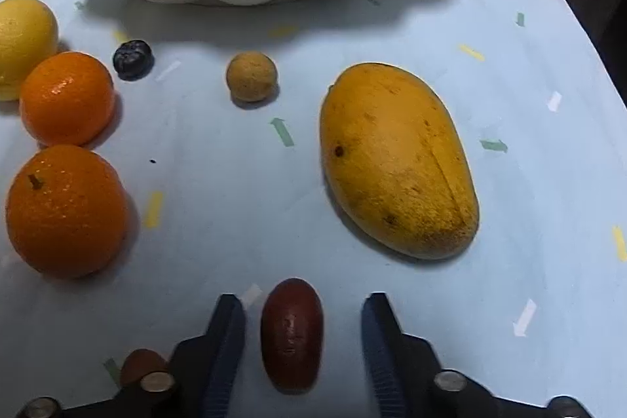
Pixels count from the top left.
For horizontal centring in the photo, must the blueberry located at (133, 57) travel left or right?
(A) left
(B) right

(B) right

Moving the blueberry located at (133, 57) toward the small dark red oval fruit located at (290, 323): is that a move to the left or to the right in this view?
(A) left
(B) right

(B) right

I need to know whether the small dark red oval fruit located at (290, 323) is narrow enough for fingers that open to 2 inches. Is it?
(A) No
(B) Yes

(B) Yes

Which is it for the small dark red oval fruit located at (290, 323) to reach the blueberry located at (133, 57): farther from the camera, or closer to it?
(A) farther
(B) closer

(A) farther

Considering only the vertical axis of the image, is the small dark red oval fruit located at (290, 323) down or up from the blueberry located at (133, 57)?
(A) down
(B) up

(A) down

